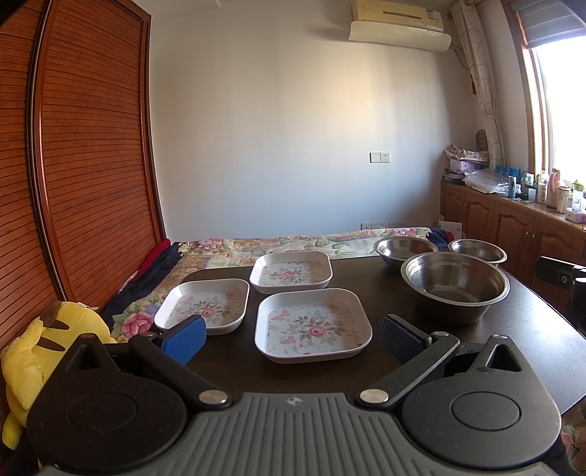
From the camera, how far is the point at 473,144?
1930mm

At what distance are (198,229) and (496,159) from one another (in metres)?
2.527

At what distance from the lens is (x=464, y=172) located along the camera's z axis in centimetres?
176.5

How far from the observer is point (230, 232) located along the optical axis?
2.263 m

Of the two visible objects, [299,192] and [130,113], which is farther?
[299,192]

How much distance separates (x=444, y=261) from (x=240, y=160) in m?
1.940

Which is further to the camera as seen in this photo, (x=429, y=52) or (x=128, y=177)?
(x=429, y=52)

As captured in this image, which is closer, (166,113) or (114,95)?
(114,95)

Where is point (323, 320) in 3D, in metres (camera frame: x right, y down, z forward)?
(0.038, 0.092, 0.374)

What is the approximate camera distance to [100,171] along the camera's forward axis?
793 mm

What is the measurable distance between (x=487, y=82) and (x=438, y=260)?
207.8cm

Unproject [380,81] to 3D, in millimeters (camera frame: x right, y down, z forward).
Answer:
(687, -1404, 1806)

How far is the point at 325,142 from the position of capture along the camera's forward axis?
2008 mm

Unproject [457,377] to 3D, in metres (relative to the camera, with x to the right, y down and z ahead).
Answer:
(0.046, 0.035, 0.061)

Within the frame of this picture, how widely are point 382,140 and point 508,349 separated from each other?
2.227 metres

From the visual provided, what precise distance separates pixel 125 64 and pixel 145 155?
476 mm

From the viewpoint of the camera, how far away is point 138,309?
30.26 inches

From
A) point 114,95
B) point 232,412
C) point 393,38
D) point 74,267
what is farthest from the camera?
point 393,38

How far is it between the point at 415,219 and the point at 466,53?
62.48 inches

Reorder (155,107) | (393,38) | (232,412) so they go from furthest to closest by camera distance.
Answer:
1. (155,107)
2. (393,38)
3. (232,412)

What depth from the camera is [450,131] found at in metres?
1.913

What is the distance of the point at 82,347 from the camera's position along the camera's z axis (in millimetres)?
75

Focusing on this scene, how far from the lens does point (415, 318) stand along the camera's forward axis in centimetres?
35.6
